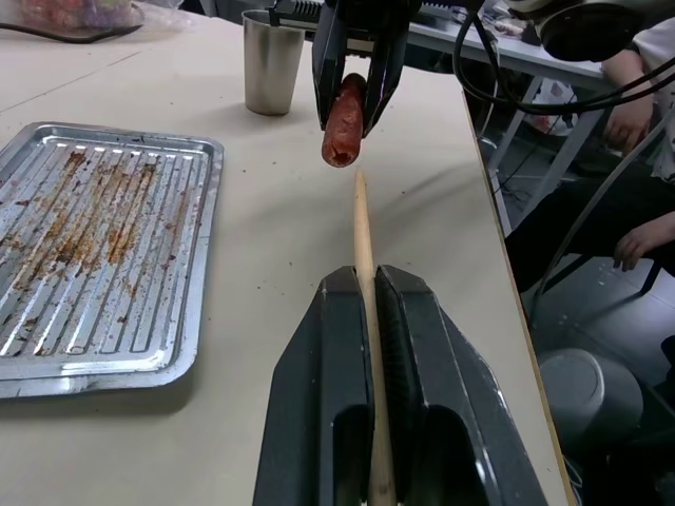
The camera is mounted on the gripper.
What's the depth of point (328, 353) in this frame in millimetres? Leave out the unit.
Answer:
66
Quick one: depth of the steel cup at (270, 61) in millimetres? Leave out the unit.
Answer:
392
Which is the far one, point (42, 339) or point (513, 314)?
Answer:
point (513, 314)
